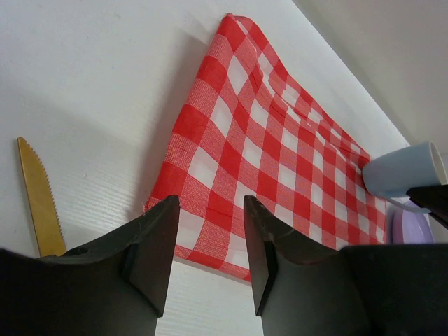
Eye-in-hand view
<question>Would sliding the light blue mug rightward in the image start closing the horizontal gap to the gold serrated blade?</question>
<answer>no</answer>
<question>Is the list [the gold serrated blade, the light blue mug] already sorted by image x from largest to smallest, with x growing rightward?</question>
<answer>no</answer>
<question>If pixels are streamed from the bottom row upward, does the light blue mug arrive before the gold serrated blade?</question>
<answer>no</answer>
<question>If the gripper always grabs whichever remaining object is closest to the camera, would it grab the light blue mug earlier than the gold serrated blade?</question>
<answer>no</answer>
<question>In a top-to-bottom list of what's in the photo, would the gold serrated blade be placed ahead of the light blue mug?</question>
<answer>no</answer>
